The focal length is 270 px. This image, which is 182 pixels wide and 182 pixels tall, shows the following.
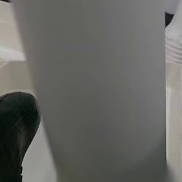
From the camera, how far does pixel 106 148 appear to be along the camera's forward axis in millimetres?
77

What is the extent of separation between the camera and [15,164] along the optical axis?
0.074 m

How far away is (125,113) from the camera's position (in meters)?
0.075

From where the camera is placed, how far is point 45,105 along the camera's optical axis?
0.082 meters

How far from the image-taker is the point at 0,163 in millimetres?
68

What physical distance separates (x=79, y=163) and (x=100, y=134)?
1.3 centimetres

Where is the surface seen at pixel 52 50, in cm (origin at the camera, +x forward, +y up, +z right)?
(6.8, 1.0, -1.0)

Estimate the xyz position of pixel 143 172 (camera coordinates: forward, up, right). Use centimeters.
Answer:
(8.4, -2.5, 1.6)

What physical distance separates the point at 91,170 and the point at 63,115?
0.019m

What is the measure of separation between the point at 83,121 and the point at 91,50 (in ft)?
0.069

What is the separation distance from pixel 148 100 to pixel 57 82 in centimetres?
2.7

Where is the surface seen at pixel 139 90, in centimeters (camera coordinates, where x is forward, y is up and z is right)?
(7.6, 0.0, 1.4)

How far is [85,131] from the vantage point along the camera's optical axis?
77 mm

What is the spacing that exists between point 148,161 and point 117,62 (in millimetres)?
35

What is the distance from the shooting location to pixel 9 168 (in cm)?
7.1

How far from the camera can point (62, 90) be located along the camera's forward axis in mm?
74

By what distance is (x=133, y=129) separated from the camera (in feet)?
0.255
